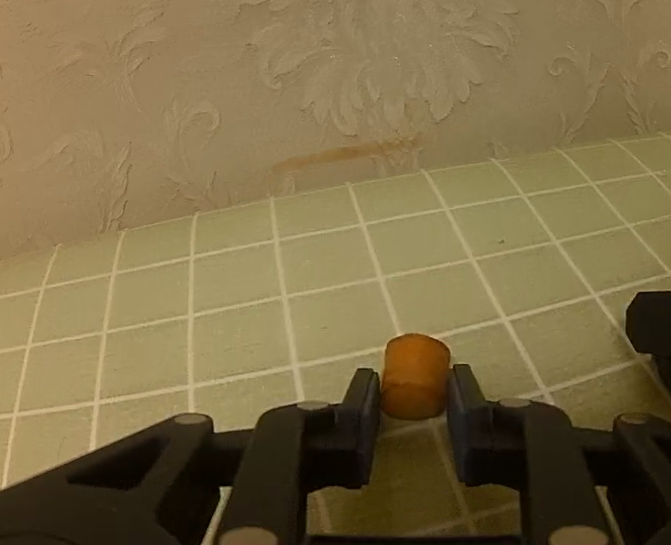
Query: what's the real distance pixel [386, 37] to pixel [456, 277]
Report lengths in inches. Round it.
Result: around 5 inches
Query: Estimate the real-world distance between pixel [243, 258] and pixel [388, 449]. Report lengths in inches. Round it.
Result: around 4 inches
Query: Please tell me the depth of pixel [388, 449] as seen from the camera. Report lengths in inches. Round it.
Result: around 6 inches
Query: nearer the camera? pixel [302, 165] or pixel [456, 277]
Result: pixel [456, 277]
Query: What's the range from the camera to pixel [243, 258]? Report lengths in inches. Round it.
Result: around 9 inches
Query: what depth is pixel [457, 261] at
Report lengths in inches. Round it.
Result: around 9 inches
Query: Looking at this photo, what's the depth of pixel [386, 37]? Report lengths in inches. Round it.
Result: around 10 inches
